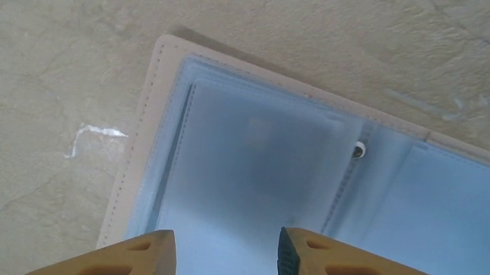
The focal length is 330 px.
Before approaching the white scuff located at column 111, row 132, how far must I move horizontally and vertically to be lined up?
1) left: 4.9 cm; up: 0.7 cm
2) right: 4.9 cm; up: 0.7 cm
1)
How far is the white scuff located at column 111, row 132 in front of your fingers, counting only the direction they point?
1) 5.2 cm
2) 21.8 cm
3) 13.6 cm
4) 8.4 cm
1)
